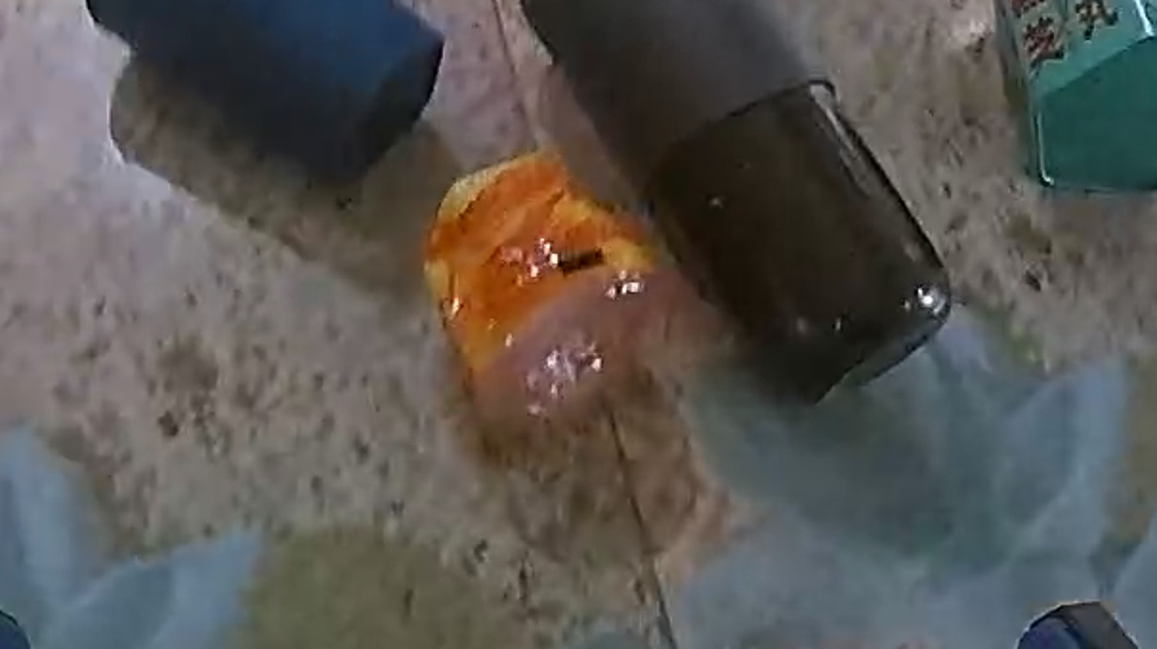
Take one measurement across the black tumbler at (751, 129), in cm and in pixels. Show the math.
True size ≈ 6.9 cm
Edge pixels: (646, 196), (827, 82)
Size in pixels = sqrt((827 - 646)^2 + (196 - 82)^2) = 214 px
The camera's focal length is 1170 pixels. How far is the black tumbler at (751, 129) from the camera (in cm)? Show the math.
Depth = focal length * true size / size in pixels = 1170 * 6.9 / 214 = 37.7 cm
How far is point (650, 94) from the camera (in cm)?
37.2
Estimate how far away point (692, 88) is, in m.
0.36
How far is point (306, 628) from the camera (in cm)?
33.0
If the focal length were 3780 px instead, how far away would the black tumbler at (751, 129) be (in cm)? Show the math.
Depth = focal length * true size / size in pixels = 3780 * 6.9 / 214 = 121.9 cm
